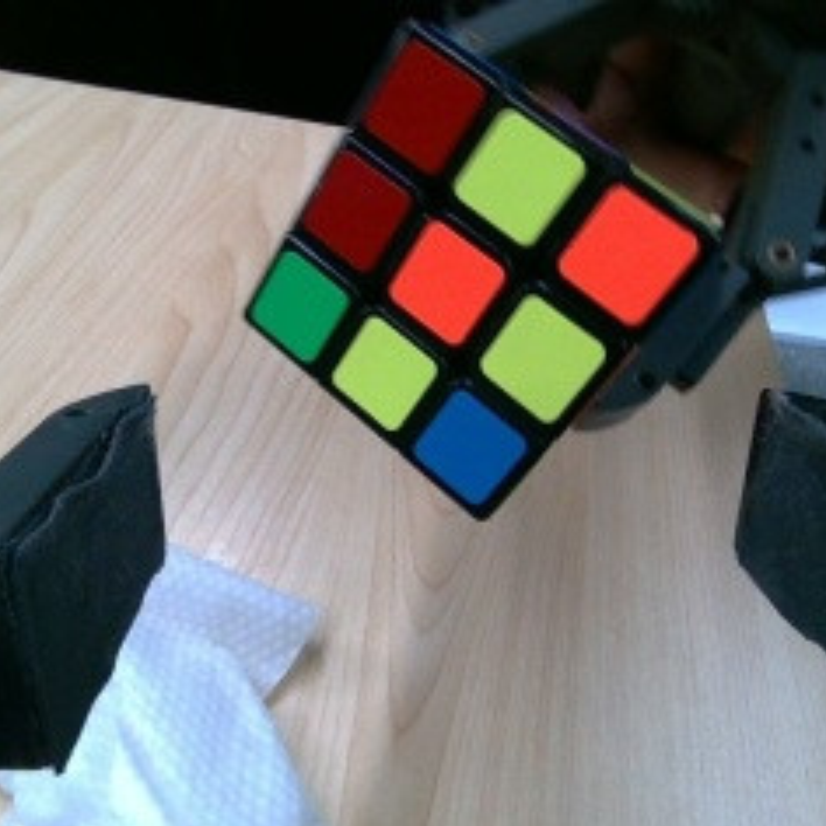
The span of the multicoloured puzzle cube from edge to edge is 58mm.
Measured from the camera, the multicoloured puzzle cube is 120mm away.
